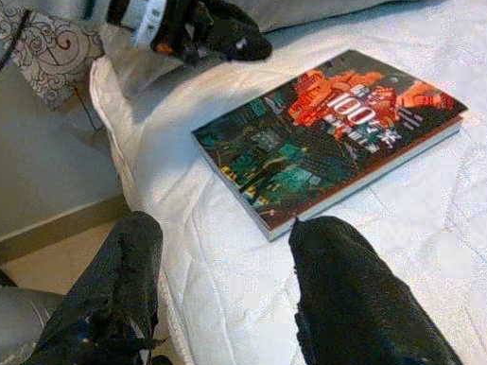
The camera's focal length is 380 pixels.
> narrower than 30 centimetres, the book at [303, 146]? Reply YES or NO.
YES
